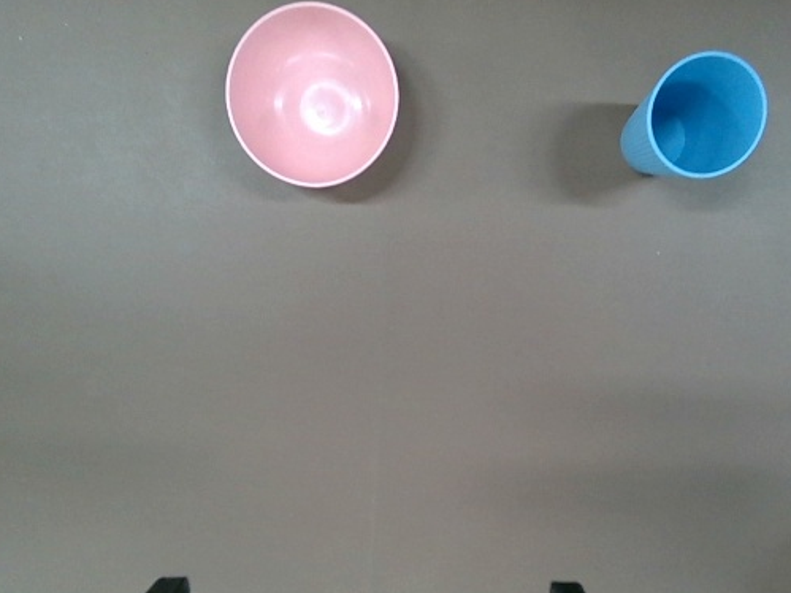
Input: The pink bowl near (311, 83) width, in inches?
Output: Around 5in across.
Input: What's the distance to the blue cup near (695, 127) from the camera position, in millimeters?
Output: Maybe 504mm.
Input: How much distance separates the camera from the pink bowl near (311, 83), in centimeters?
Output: It's roughly 51cm from the lens.
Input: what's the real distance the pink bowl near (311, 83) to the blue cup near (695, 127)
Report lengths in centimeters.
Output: Around 32cm.
